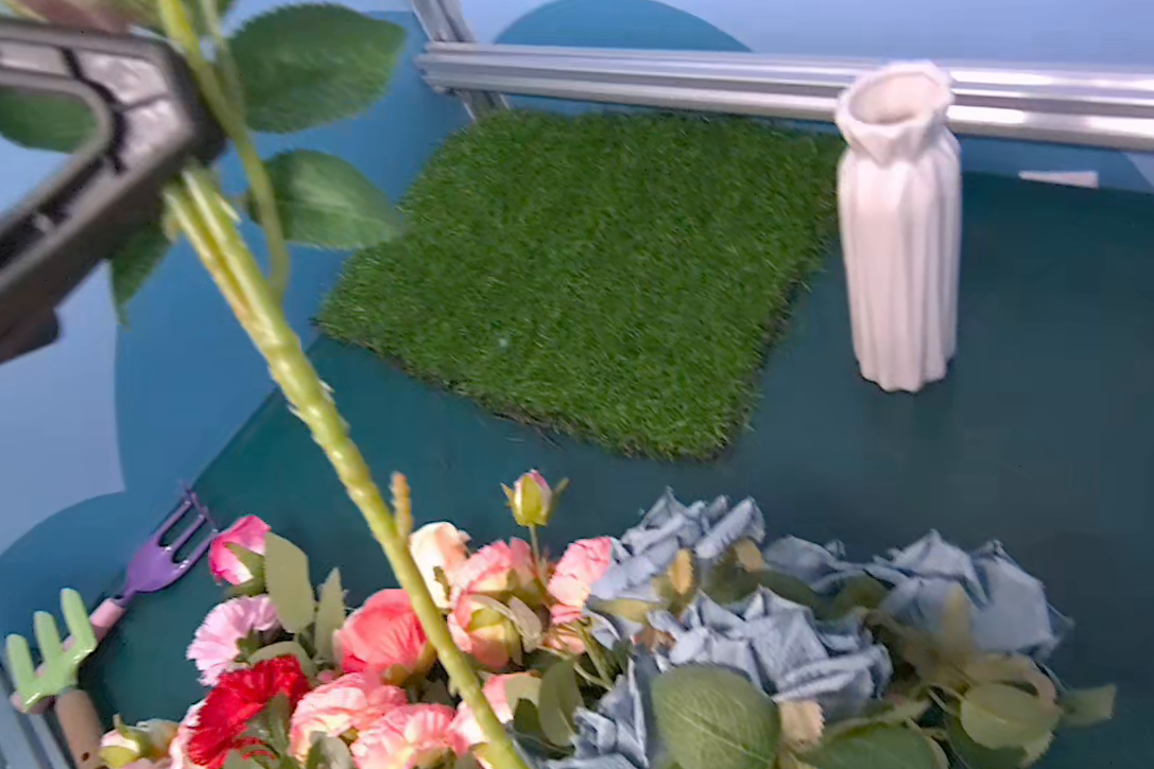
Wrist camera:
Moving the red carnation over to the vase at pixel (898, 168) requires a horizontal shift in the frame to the right.
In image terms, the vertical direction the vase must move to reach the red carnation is down.
